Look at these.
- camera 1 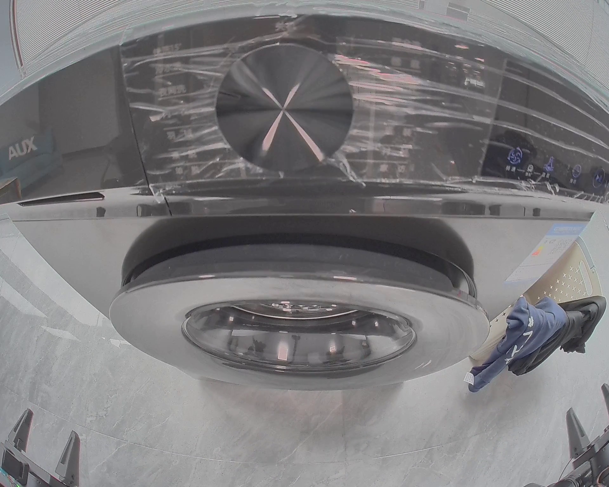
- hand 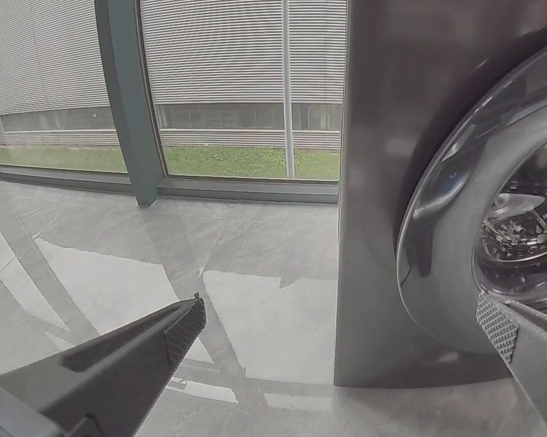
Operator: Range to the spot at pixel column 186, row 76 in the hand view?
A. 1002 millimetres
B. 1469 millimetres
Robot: A
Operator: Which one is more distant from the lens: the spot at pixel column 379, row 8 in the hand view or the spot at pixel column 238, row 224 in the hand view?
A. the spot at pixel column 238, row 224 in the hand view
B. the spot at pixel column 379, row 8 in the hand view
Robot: A
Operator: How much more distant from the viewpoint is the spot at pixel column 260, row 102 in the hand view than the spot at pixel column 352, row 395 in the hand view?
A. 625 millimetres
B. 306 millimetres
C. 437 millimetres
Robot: C
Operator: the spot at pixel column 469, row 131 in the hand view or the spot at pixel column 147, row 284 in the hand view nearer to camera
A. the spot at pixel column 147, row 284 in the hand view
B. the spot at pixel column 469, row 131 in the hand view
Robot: B
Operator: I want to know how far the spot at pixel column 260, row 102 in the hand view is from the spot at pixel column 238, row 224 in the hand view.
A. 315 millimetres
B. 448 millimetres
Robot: B
